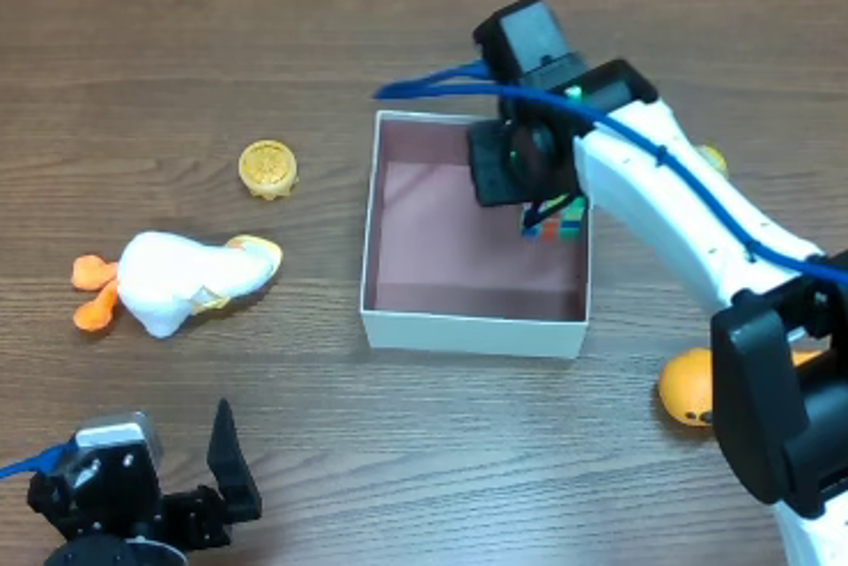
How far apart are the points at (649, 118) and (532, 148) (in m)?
0.083
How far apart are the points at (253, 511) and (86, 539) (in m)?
0.157
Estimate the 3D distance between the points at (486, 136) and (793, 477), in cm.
40.6
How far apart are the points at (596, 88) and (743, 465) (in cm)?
25.9
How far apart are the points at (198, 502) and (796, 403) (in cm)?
38.9
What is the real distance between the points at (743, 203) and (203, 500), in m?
0.393
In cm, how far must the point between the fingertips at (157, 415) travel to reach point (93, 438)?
4.8
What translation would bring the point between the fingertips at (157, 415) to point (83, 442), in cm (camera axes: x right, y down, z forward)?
-4.5, 1.8, -2.3
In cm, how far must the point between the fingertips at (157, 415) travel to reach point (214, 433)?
7.0
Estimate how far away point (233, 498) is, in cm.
72.9
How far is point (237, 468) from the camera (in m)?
0.713
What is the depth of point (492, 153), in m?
0.849
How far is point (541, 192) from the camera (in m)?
0.858
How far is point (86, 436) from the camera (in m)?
0.758
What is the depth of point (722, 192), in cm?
60.2
